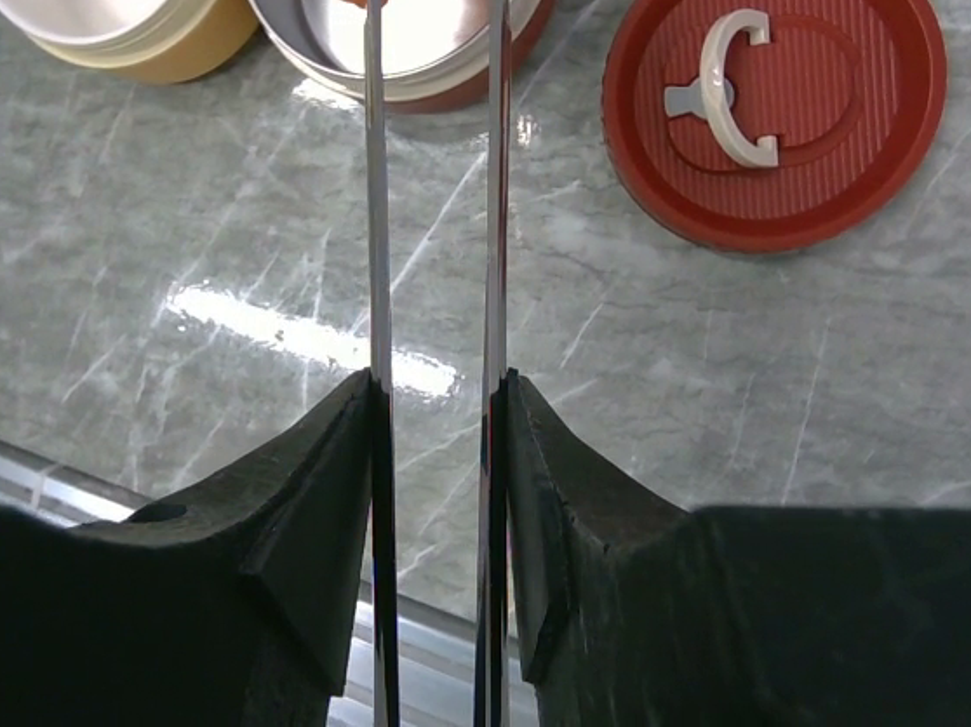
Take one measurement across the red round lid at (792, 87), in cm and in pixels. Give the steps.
Physical span ≈ 11.4 cm
Edges: (604, 87), (945, 87)
Apparent span = 945 - 604 = 341 px
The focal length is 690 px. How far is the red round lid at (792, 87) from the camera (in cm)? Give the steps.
Distance from the camera = focal length · physical span / apparent span = 690 · 11.4 / 341 = 23.1 cm
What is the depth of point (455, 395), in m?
0.292
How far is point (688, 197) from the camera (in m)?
0.255
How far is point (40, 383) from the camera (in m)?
0.337
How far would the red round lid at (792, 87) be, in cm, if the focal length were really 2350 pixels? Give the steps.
Distance from the camera = focal length · physical span / apparent span = 2350 · 11.4 / 341 = 78.6 cm
